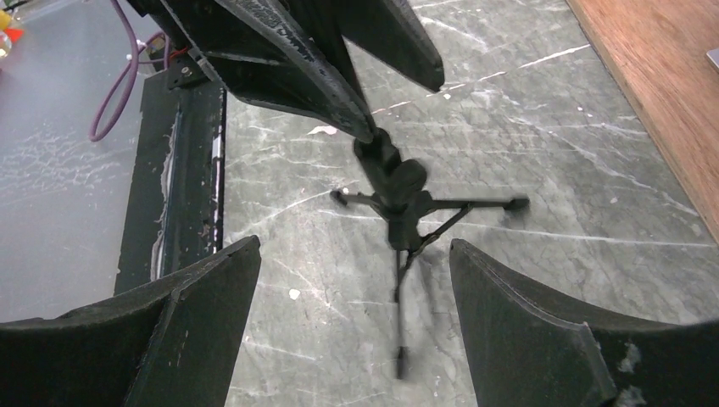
Seen from the camera, pixel [290, 104] lies at a depth of 15 centimetres.
The range from the camera to pixel [86, 74] is 58 centimetres.
Relative to the camera, pixel [509, 344] sits at a depth of 9 centimetres.
The photo places pixel [521, 282] at a depth of 10 centimetres.
